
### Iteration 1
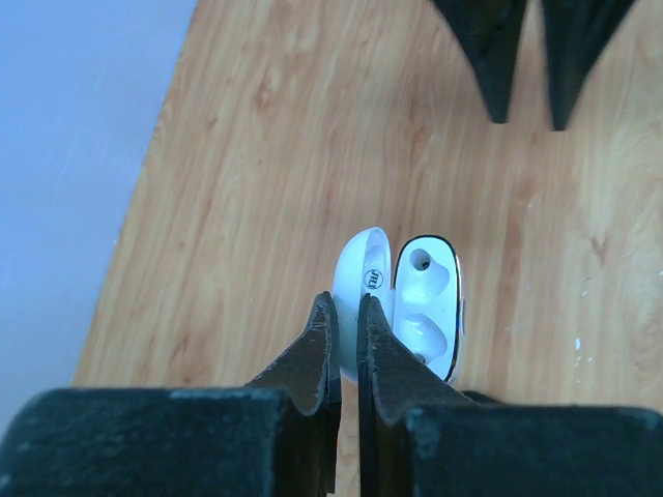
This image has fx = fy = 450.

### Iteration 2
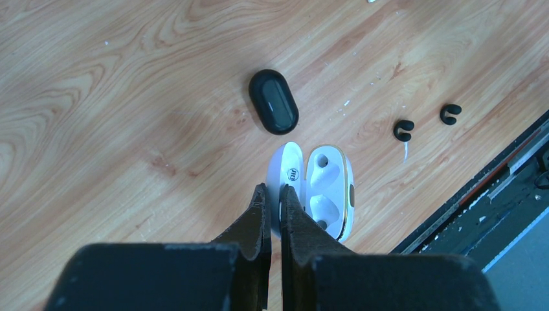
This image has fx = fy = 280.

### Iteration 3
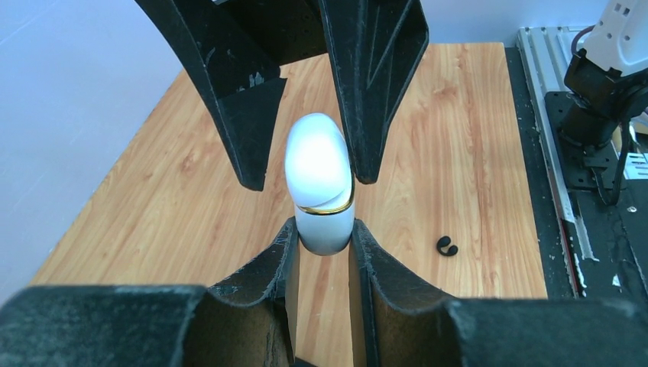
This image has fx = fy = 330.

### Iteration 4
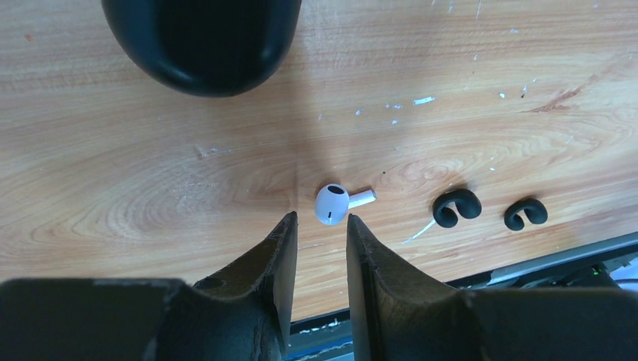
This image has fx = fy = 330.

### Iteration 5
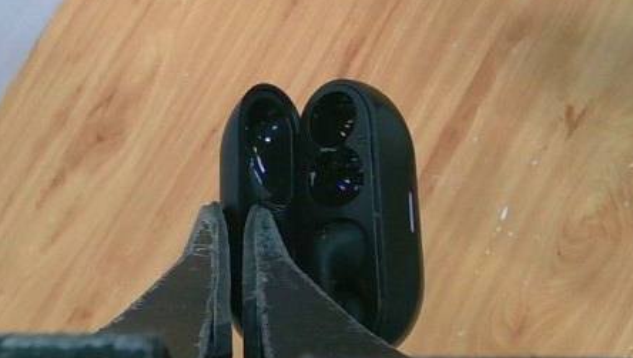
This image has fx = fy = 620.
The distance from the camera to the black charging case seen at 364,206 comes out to fifteen centimetres.
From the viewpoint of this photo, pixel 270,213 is fourteen centimetres away.
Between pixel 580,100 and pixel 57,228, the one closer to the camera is pixel 580,100.
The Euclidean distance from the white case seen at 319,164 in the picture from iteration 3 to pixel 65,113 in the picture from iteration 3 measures sixty centimetres.
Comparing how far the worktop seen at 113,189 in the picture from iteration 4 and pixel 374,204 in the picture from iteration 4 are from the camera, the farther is pixel 374,204 in the picture from iteration 4.
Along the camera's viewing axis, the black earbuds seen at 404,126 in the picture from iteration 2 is thirty-four centimetres out.
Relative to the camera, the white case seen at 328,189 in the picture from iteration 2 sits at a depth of fifteen centimetres.
